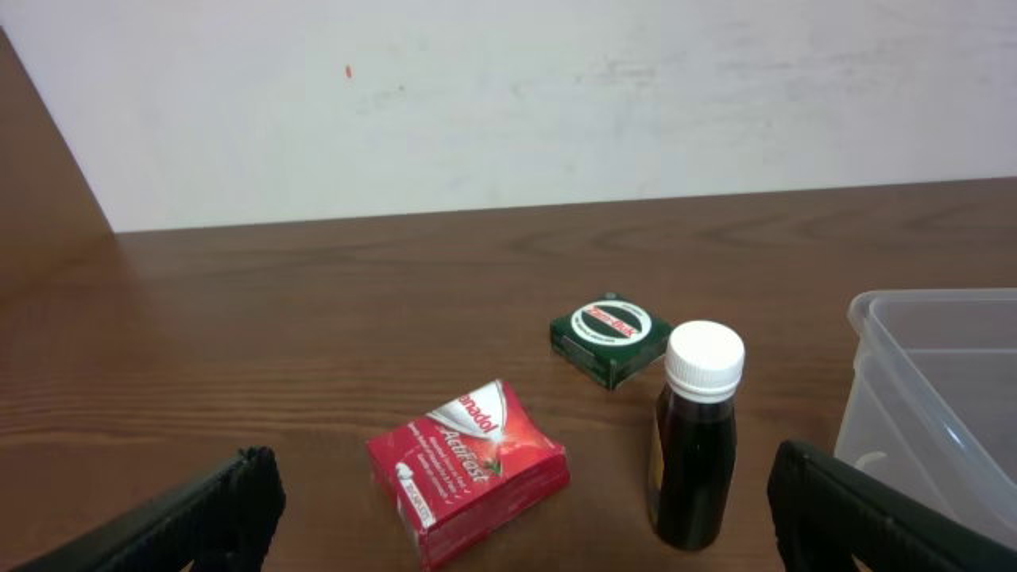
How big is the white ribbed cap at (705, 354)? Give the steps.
True span ≈ 3.4 cm
Endpoints: (705, 321), (705, 402)
Span in the image = 402 − 321 = 81 px
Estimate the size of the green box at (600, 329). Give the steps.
True span ≈ 6.5 cm
Endpoints: (575, 310), (648, 364)
Span in the image = √((648 − 575)² + (364 − 310)²) = 91 px
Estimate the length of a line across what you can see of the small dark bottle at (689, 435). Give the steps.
True span ≈ 3.5 cm
Endpoints: (653, 432), (735, 439)
Span in the image = √((735 − 653)² + (439 − 432)²) = 82 px
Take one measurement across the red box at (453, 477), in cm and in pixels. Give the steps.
True span ≈ 8.1 cm
Endpoints: (398, 506), (540, 432)
Span in the image = √((540 − 398)² + (506 − 432)²) = 160 px
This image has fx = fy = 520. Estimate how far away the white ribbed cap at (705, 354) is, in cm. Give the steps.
Depth = focal length × true span / span in the image = 520 × 3.4 / 81 = 21.8 cm
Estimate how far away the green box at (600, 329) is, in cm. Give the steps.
Depth = focal length × true span / span in the image = 520 × 6.5 / 91 = 37.1 cm
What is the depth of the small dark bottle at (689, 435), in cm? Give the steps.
Depth = focal length × true span / span in the image = 520 × 3.5 / 82 = 22.2 cm
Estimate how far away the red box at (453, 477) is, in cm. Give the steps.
Depth = focal length × true span / span in the image = 520 × 8.1 / 160 = 26.3 cm
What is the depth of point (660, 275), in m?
0.467
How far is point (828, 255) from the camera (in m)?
0.470
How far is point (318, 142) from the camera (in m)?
0.606
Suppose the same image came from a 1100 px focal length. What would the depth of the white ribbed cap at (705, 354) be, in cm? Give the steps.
Depth = focal length × true span / span in the image = 1100 × 3.4 / 81 = 46.2 cm
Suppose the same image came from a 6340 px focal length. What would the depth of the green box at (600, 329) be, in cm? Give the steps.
Depth = focal length × true span / span in the image = 6340 × 6.5 / 91 = 452.9 cm
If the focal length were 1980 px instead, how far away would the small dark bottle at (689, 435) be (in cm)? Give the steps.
Depth = focal length × true span / span in the image = 1980 × 3.5 / 82 = 84.5 cm
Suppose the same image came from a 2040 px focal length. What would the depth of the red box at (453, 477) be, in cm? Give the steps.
Depth = focal length × true span / span in the image = 2040 × 8.1 / 160 = 103.3 cm
